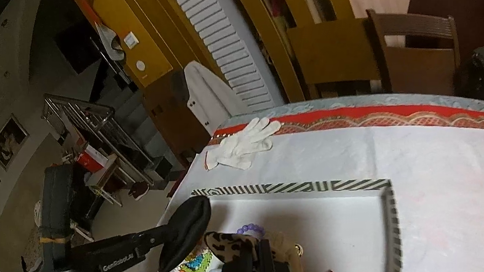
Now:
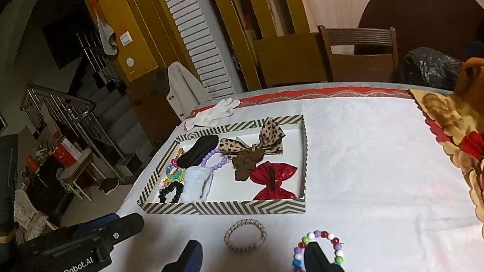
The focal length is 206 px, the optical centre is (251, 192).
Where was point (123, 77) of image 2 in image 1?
[136, 82]
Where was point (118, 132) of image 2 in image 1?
[144, 136]
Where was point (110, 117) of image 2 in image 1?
[135, 119]
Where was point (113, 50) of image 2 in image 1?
[119, 54]
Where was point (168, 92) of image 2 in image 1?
[188, 98]
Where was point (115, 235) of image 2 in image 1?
moved
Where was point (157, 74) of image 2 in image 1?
[173, 77]
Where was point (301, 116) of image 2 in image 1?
[386, 181]
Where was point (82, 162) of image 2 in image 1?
[108, 168]
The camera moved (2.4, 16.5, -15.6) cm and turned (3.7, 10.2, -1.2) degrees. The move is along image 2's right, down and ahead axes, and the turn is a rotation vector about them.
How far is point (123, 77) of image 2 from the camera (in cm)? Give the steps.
Same point in image 1: (136, 82)
Lens distortion: too large to triangulate
Depth: about 103.8 cm
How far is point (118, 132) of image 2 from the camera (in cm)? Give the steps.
Same point in image 1: (144, 136)
Lens distortion: too large to triangulate
Depth: about 220.6 cm
